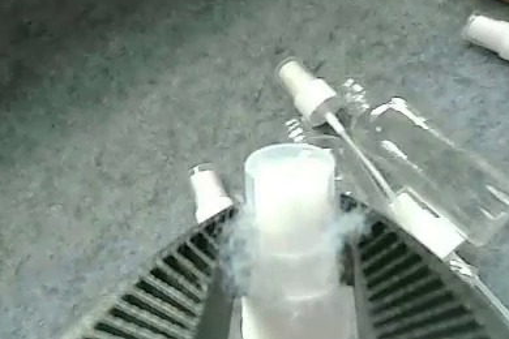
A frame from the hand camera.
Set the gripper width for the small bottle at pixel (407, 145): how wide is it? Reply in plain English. It measures about 0.041 metres.
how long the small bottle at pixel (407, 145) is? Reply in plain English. 0.115 metres, roughly.
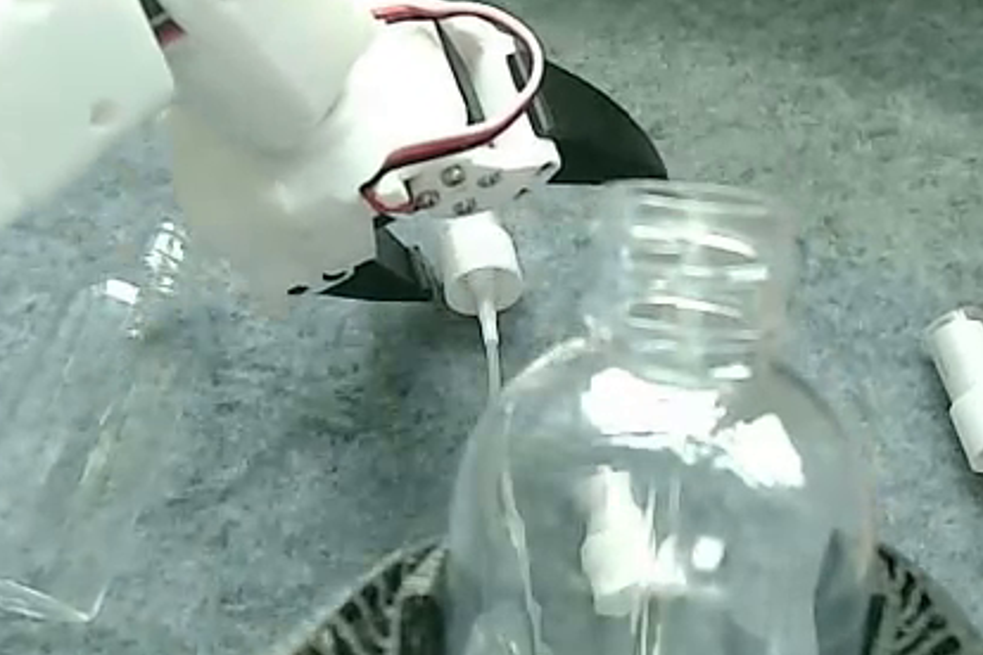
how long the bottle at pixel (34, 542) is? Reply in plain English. 0.116 metres, roughly.
